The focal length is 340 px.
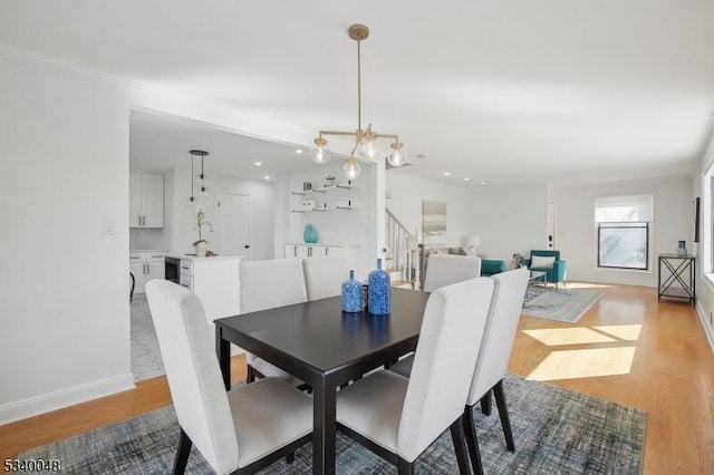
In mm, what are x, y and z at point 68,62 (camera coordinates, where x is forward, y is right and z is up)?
(2287, -1941, 1175)

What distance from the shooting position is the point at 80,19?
185 cm

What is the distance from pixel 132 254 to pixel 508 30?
5.97 meters

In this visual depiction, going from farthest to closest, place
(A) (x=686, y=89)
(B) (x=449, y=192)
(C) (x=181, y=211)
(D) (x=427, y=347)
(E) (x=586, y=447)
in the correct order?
(B) (x=449, y=192) → (C) (x=181, y=211) → (A) (x=686, y=89) → (E) (x=586, y=447) → (D) (x=427, y=347)

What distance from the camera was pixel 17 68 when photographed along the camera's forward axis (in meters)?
2.15

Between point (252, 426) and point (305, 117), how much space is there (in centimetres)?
289

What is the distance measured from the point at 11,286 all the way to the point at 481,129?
13.9ft

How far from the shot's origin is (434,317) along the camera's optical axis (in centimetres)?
109

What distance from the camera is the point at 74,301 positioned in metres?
2.35

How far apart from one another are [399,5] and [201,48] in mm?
1275

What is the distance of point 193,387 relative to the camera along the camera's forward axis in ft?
3.66

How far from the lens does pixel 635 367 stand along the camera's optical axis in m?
3.01

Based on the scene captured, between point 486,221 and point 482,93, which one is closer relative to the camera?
point 482,93

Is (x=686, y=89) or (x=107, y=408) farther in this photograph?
(x=686, y=89)

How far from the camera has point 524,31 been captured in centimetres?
196

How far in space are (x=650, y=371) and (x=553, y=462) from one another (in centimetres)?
192

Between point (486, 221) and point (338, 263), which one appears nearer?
point (338, 263)

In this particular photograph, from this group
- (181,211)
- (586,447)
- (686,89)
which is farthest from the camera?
(181,211)

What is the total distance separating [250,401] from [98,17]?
2147 millimetres

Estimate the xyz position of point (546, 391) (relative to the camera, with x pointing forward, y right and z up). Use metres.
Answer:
(2.53, 1.41, -1.15)

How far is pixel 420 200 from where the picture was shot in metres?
7.28

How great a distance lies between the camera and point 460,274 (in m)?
2.62

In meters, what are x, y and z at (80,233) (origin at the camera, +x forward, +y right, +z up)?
(2.37, -1.93, 0.03)
